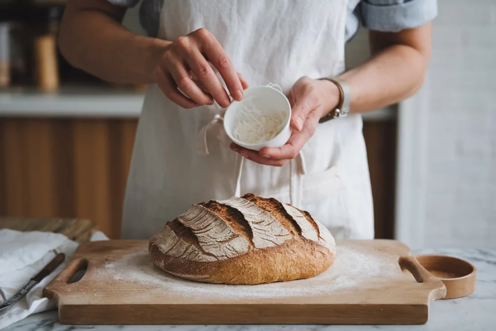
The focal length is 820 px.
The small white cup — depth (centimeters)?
119.5cm.
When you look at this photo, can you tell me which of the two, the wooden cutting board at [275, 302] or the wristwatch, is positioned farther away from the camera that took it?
The wristwatch.
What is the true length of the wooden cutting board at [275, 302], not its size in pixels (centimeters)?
53.0cm.
